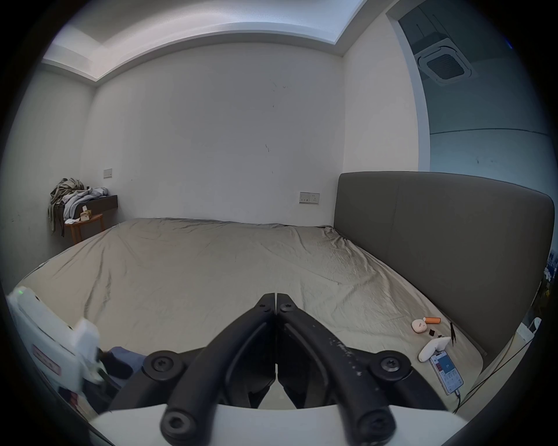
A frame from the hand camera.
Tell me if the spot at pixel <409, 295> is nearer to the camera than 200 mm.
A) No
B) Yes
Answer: A
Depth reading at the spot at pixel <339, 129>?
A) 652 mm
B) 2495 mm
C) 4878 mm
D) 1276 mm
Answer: D
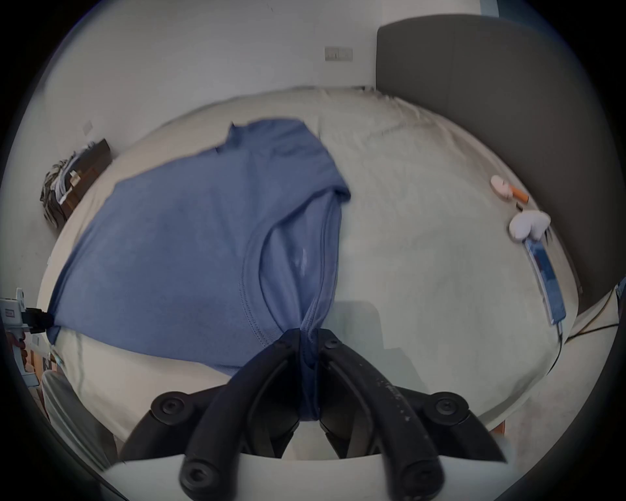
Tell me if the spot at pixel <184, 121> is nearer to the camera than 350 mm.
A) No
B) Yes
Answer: A
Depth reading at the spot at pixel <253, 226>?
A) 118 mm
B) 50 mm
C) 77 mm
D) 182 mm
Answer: D
